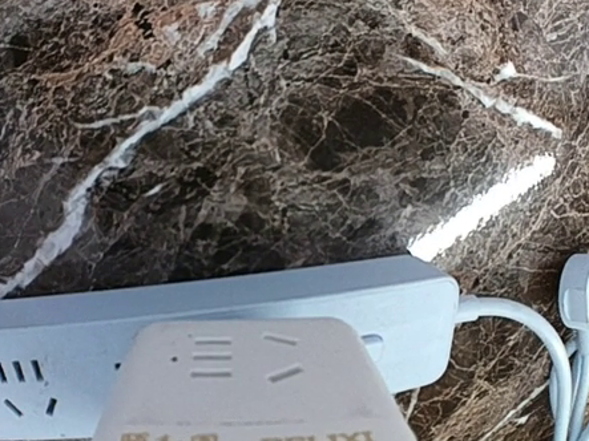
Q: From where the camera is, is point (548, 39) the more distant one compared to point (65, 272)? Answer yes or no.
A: Yes.
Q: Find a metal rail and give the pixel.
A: No metal rail in view, so I can't say.
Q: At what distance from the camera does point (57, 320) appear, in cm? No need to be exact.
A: 12 centimetres.
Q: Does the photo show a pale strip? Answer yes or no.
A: Yes.
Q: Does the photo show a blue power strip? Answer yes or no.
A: Yes.
